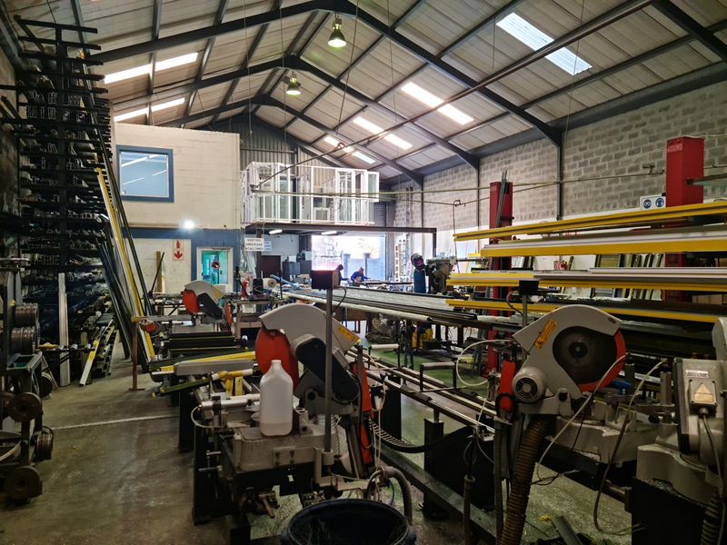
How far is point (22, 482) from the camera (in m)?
3.660
